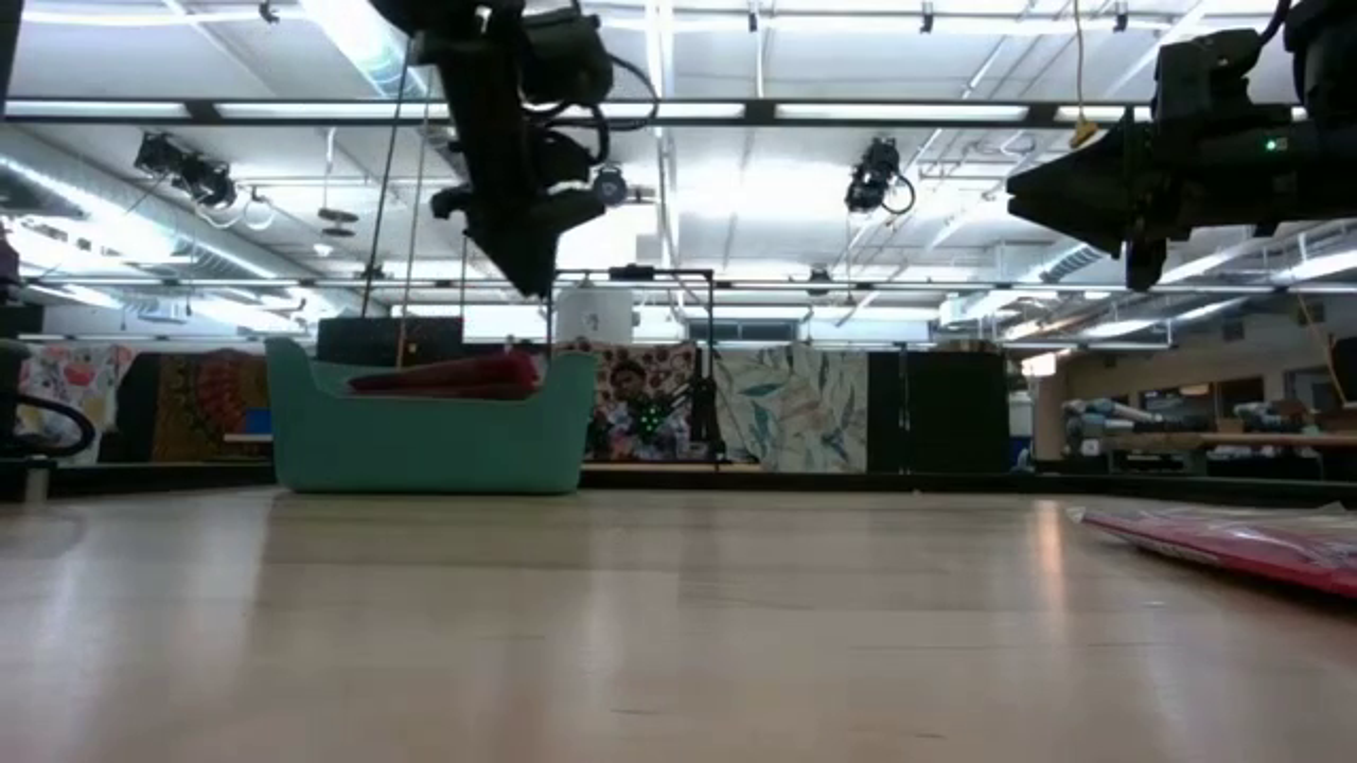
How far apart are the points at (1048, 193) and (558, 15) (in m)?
0.397
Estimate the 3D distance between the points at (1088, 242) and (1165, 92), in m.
0.125
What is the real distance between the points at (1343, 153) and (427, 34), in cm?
56.7
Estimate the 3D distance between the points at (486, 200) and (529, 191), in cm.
3.4
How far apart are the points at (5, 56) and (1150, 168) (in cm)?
66.6
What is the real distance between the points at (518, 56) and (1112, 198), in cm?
43.4
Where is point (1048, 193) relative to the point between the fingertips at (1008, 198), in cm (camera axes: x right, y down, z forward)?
0.9, 0.6, -3.4
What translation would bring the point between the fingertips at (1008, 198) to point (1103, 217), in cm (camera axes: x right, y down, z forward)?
5.6, 1.7, -1.5
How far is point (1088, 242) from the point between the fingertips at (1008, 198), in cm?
6.0
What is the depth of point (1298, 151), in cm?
38.0
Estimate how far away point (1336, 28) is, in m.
0.385
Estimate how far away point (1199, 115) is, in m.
0.346
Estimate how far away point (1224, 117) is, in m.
0.402
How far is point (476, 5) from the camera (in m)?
0.516
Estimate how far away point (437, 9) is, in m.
0.503
